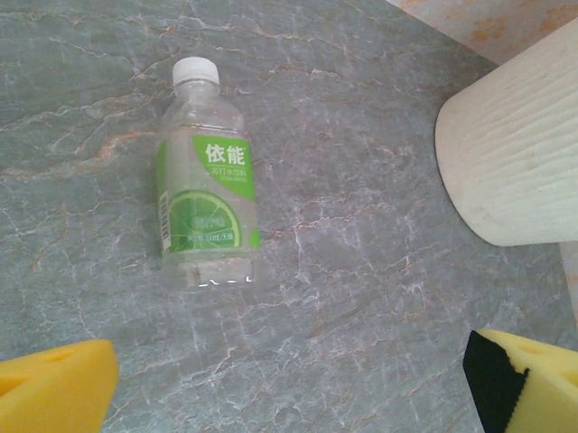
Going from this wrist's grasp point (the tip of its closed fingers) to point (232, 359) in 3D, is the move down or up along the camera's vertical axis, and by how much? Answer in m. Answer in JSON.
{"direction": "down", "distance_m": 0.067}

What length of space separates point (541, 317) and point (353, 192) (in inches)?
13.93

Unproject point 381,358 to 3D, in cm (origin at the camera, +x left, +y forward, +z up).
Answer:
(-8.9, 32.4, -13.0)

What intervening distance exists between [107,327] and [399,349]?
25.7cm

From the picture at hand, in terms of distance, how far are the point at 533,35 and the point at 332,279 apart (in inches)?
20.38

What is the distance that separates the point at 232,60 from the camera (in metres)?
0.312

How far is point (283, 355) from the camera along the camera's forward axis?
0.902 ft

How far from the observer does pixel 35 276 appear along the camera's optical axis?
8.11 inches

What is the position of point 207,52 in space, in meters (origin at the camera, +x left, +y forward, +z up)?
(0.066, 0.301, 0.140)

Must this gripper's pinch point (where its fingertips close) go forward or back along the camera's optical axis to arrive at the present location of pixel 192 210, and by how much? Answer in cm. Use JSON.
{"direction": "forward", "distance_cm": 11.4}

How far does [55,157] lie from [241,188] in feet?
0.396

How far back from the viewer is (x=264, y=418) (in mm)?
256

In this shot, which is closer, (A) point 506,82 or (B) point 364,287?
(B) point 364,287

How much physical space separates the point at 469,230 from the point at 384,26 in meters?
0.278

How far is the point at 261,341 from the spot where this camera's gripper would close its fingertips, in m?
0.186

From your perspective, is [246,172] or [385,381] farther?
[385,381]

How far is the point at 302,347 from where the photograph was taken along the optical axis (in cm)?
28.5

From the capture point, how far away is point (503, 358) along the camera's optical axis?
0.076 meters

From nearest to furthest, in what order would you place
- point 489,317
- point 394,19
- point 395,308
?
point 395,308
point 489,317
point 394,19

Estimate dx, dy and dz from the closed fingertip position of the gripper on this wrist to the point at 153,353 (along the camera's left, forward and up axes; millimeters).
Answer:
(86, 135, -53)

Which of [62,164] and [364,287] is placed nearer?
[62,164]

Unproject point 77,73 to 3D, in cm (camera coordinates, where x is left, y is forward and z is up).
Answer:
(14.3, 24.2, 9.9)

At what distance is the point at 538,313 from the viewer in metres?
0.482

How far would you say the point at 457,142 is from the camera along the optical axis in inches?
16.28

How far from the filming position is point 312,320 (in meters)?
0.295

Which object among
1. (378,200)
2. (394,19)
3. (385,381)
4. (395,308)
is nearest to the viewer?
(385,381)

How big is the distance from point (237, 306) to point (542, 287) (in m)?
0.471
